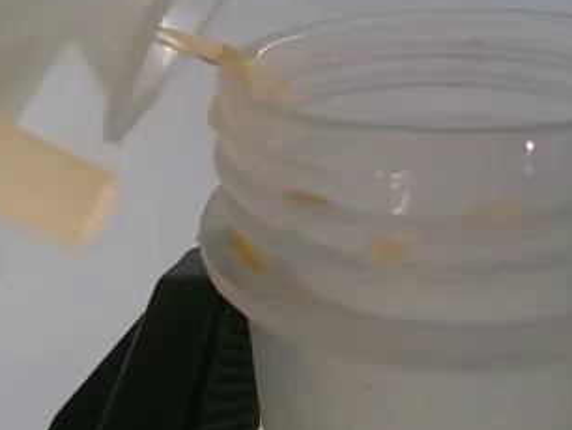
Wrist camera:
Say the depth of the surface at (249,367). 7.6 cm
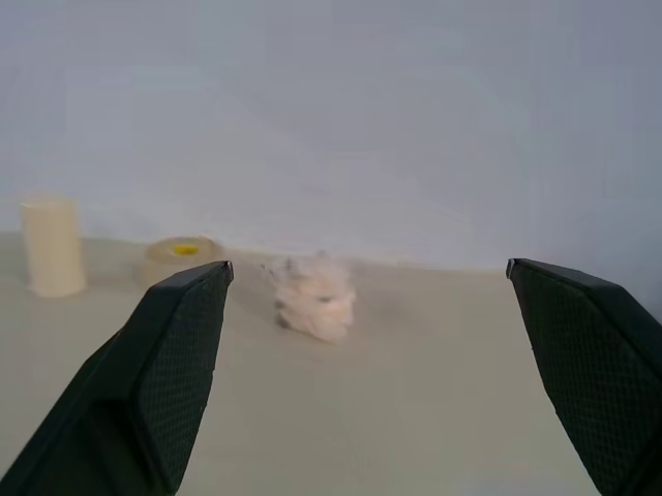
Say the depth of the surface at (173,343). 6.7 cm
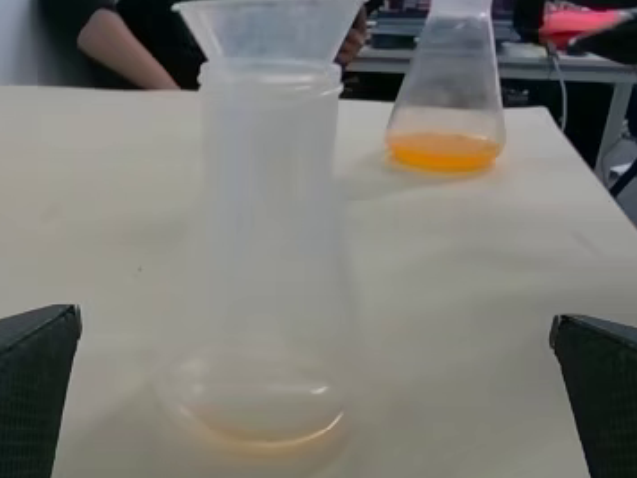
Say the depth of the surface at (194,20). 21.2 cm
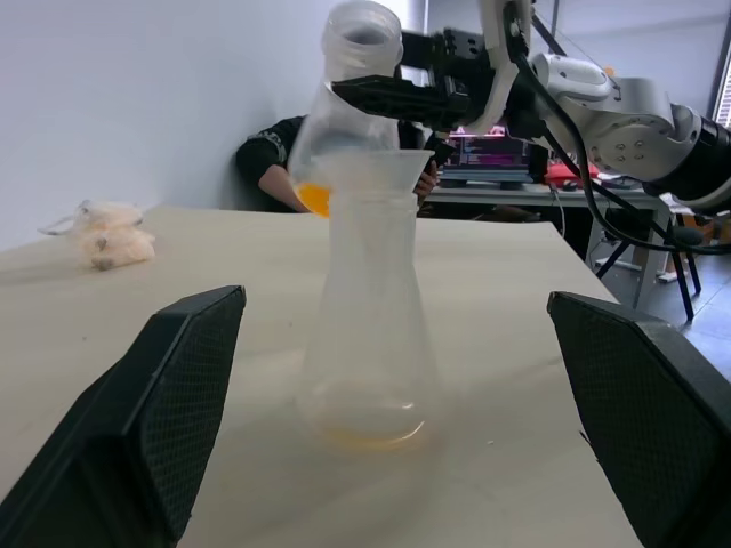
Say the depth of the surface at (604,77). 28.8 cm
